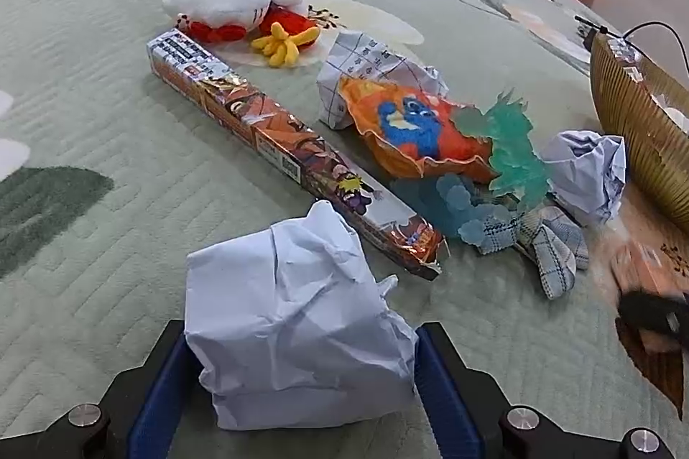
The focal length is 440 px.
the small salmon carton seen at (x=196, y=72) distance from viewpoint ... 18 centimetres
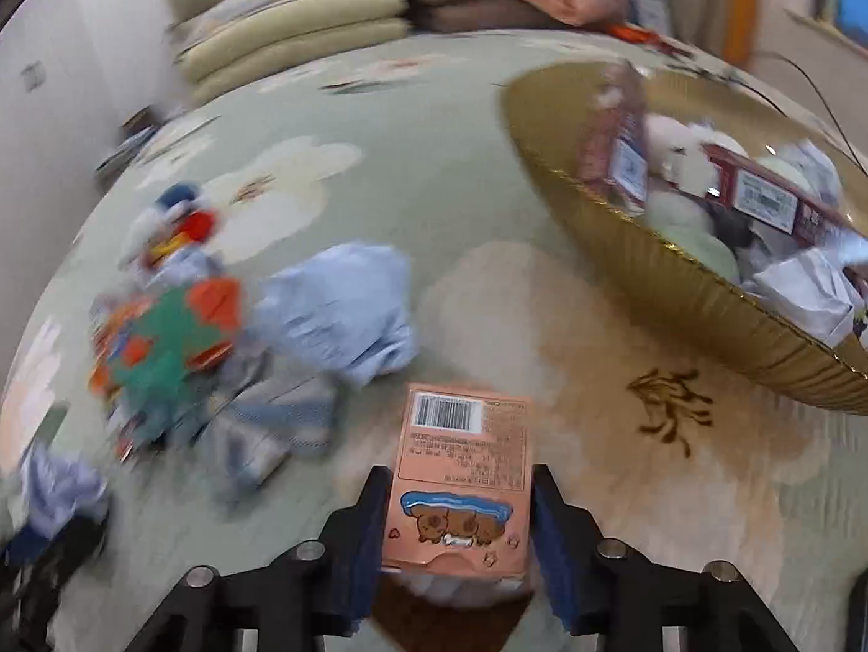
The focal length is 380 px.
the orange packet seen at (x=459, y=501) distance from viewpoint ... 10 centimetres
